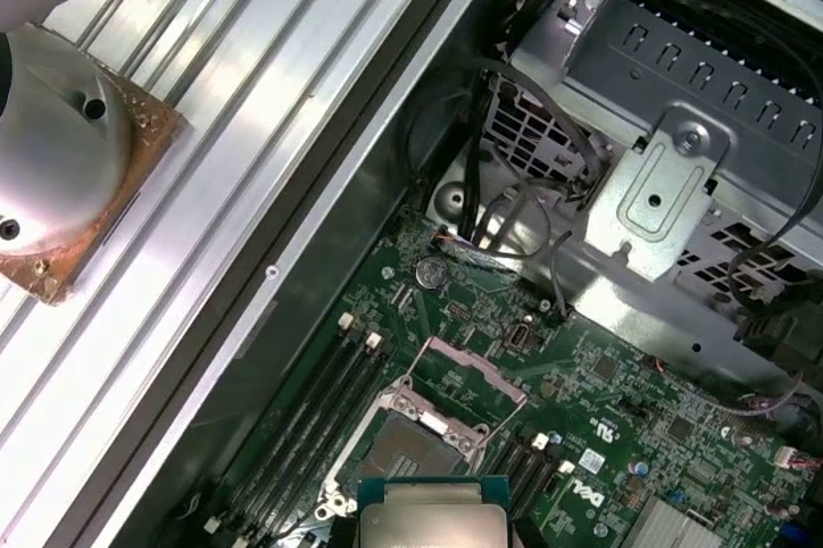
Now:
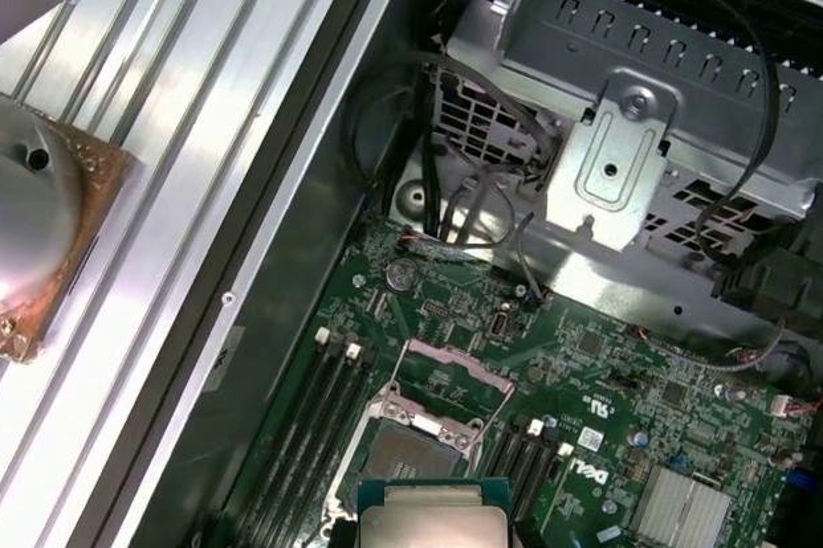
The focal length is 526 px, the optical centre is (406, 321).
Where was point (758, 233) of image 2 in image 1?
[790, 284]
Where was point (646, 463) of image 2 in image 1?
[642, 493]
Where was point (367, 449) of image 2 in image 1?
[372, 438]
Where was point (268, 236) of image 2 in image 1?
[319, 217]
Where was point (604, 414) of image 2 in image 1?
[609, 439]
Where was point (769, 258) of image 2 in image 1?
[797, 310]
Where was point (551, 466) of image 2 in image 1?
[550, 482]
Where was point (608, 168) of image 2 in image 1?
[653, 199]
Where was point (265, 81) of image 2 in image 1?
[324, 64]
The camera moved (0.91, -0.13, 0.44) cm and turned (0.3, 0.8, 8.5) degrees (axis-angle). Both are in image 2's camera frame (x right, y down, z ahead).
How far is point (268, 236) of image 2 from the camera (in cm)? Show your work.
Match in image 1: (319, 217)
Lens distortion: small
Corrected for the turn = (319, 217) rotated by (-0.3, -0.8, -8.5) degrees = (297, 234)
Shift in x = 297 - 268 = 29 px
Pixels from centre = 297 - 406 = -109 px
Depth = (focal length · move right - pixels from centre · move ahead) / shift = (526 · 0.91 - (-109) · 0.44) / 29 = (478.66 - (-47.96)) / 29 = 526.62 / 29 = 18.2 cm
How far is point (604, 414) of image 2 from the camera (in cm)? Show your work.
Match in image 1: (609, 439)
Lens distortion: small
Corrected for the turn = (609, 439) rotated by (-0.3, -0.8, -8.5) degrees = (616, 411)
Shift in x = 616 - 604 = 12 px
Pixels from centre = 616 - 406 = 210 px
Depth = (focal length · move right - pixels from centre · move ahead) / shift = (526 · 0.91 - 210 · 0.44) / 12 = (478.66 - 92.4) / 12 = 386.26 / 12 = 32.2 cm
